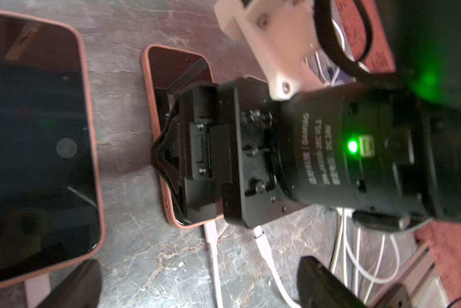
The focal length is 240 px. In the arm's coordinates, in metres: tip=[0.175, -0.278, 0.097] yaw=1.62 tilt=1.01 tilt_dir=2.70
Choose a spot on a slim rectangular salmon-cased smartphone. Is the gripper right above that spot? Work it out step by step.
Slim rectangular salmon-cased smartphone: at (20, 213)
Spot straight below the gripper: (122, 254)
Error right in the image ≈ -0.062 m
Error up in the image ≈ 0.023 m
Image right, in the arm's axes = (cos(yaw), sin(yaw)) = (cos(1.62), sin(1.62)) = (-0.049, 0.999)
Image up, in the arm's axes = (-sin(yaw), cos(yaw)) = (-0.999, -0.049)
Move = error right × image right + error up × image up = -0.062 × (-0.049, 0.999) + 0.023 × (-0.999, -0.049) = (-0.020, -0.063) m
Goal = tip + move = (0.175, -0.278) + (-0.020, -0.063) = (0.155, -0.341) m
Length of the move = √((-0.020)² + (-0.063)²) = 0.066 m
Lined up (within 0.02 m)? 0.066 ≥ 0.02, so no
